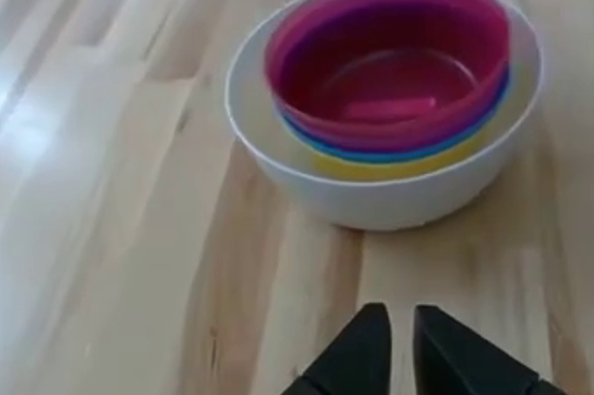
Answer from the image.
fingertip plane to the white bowl at (x=385, y=206)	0.157 m
the red-pink bowl at (x=385, y=53) camera depth	0.333 m
the red-pink bowl at (x=385, y=53) above/below tool axis (wrist cam)	up: 0.046 m
